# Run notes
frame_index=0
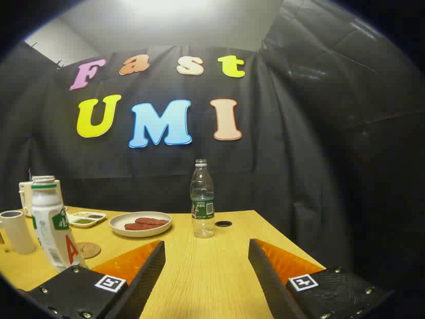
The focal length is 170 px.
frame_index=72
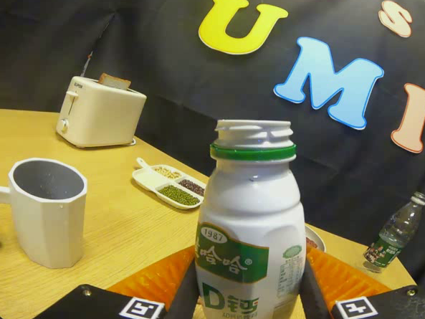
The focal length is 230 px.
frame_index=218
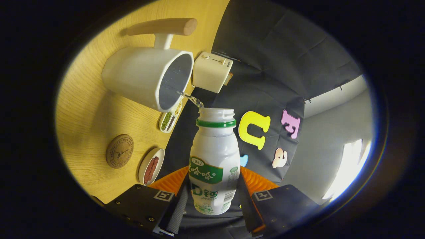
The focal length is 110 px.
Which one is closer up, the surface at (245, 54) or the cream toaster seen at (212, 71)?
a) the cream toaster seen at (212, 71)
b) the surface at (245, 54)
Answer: a
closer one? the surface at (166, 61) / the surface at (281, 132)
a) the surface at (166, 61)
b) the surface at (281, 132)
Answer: a
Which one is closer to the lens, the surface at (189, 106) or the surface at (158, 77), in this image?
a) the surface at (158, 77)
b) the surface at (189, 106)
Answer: a
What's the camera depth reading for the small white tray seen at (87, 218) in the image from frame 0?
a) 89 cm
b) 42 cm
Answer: b
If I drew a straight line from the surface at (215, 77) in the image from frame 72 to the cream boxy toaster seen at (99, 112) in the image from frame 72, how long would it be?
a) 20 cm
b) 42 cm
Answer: b
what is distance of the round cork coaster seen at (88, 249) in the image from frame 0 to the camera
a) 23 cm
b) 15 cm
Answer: a
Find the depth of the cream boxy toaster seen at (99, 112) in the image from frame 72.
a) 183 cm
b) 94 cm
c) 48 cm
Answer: c
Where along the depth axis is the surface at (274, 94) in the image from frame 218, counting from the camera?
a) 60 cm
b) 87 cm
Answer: b
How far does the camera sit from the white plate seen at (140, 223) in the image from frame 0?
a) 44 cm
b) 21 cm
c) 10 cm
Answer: a
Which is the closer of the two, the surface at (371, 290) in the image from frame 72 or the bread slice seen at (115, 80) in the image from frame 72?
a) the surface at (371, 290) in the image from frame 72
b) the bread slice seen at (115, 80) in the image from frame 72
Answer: a
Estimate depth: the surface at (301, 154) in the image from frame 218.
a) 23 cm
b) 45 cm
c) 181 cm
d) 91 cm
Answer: d
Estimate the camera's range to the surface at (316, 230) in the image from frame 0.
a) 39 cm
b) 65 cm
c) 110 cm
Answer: b
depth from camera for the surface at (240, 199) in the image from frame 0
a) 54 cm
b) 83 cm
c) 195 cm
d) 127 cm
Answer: b
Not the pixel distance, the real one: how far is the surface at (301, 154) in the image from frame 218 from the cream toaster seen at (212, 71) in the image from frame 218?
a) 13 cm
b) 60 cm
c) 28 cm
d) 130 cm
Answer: d
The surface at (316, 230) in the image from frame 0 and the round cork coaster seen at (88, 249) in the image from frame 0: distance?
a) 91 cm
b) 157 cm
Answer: a
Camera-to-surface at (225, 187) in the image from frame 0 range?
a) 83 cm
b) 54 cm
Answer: a
